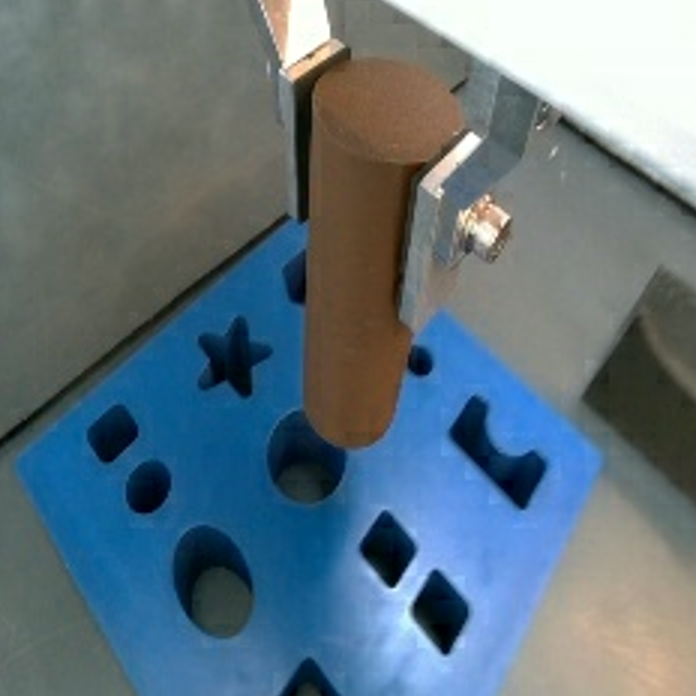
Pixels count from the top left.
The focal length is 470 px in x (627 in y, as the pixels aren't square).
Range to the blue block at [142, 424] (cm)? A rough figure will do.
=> 25 centimetres
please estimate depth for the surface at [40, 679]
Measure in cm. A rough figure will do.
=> 24 centimetres
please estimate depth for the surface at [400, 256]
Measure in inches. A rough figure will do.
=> 5 inches
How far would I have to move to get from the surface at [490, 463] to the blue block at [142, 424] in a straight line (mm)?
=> 198 millimetres
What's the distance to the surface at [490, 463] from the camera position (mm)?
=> 278 millimetres
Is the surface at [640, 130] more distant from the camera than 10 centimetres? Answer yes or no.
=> no
